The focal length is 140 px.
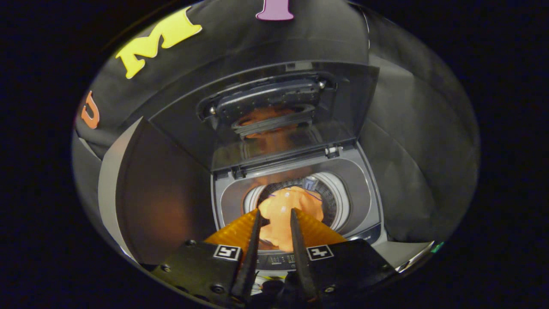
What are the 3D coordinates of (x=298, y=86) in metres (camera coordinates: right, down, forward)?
(0.025, -0.102, 0.151)

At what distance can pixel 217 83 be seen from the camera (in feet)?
0.435

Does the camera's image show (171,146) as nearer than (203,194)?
Yes

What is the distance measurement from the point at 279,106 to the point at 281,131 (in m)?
0.061

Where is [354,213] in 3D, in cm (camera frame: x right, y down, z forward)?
(18.6, 16.0, 27.4)

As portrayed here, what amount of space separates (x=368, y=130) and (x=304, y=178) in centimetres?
50.7

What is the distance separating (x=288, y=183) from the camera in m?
0.348

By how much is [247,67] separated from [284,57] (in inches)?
6.16

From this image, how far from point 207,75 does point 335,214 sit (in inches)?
26.93

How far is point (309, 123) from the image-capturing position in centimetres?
22.6

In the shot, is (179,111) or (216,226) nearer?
(179,111)

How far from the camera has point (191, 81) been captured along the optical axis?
37.1 cm

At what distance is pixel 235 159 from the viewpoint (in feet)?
0.930

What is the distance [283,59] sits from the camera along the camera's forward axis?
0.428 m

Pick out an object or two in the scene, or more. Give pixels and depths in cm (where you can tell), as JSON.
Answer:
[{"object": "grey panel", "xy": [109, 189]}, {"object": "orange garment", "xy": [286, 208]}, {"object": "washing machine lid", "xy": [274, 111], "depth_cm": 18.7}, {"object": "control panel", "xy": [283, 259]}, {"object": "top-loading washing machine", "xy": [364, 193], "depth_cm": 26.4}]

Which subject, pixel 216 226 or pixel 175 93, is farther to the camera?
pixel 175 93

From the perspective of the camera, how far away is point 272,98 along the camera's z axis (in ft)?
0.534

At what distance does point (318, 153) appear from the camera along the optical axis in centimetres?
31.1
